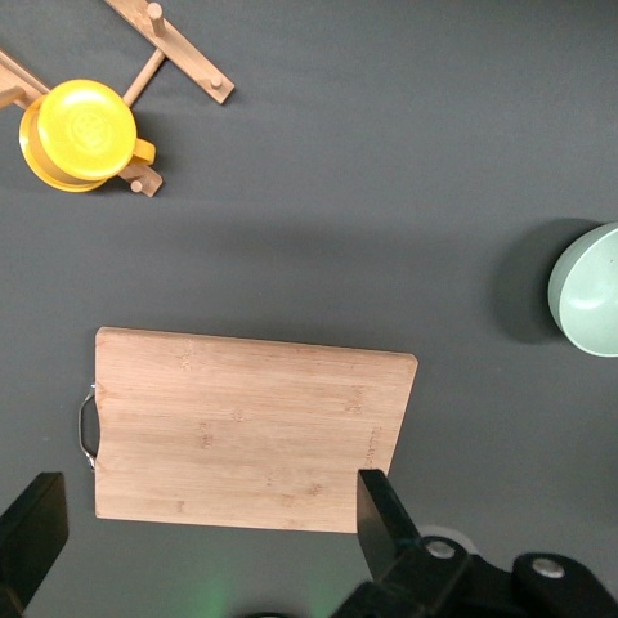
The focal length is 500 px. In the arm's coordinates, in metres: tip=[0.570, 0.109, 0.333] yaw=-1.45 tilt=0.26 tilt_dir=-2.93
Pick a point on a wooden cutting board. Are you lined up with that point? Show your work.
Wooden cutting board: at (228, 431)
Where the gripper would land: (223, 257)
Offset right in the picture: about -0.002 m
Offset up in the picture: about -0.191 m
Picture right, in the arm's axes = (cos(yaw), sin(yaw)) = (cos(-1.45), sin(-1.45)) = (0.121, -0.993)
Picture up, in the arm's axes = (-sin(yaw), cos(yaw)) = (0.993, 0.121)
Move = offset right * picture right + offset up * picture up = -0.002 * (0.121, -0.993) + (-0.191) * (0.993, 0.121) = (-0.190, -0.021) m
Goal = tip + move = (0.570, 0.109) + (-0.190, -0.021) = (0.380, 0.088) m
Length of the move = sqrt((-0.190)^2 + (-0.021)^2) = 0.191 m
Lined up (within 0.02 m)? 0.191 >= 0.02, so no
